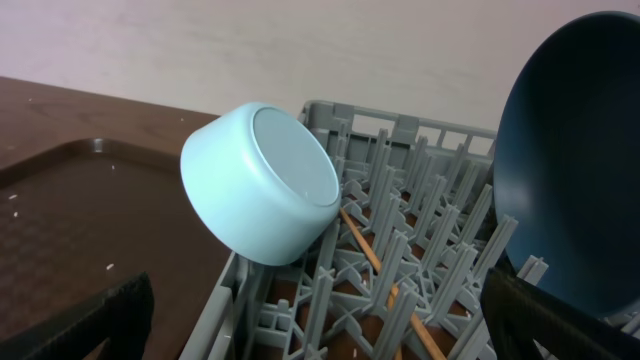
Jaw opening for the bowl?
1. 0.05 m 2. 0.10 m
2.
How far is the plate from where the picture was taken?
1. 0.02 m 2. 0.05 m 3. 0.26 m 4. 0.12 m
3.
i need the depth for the bowl
1. 0.18 m 2. 0.06 m 3. 0.08 m 4. 0.12 m
1.
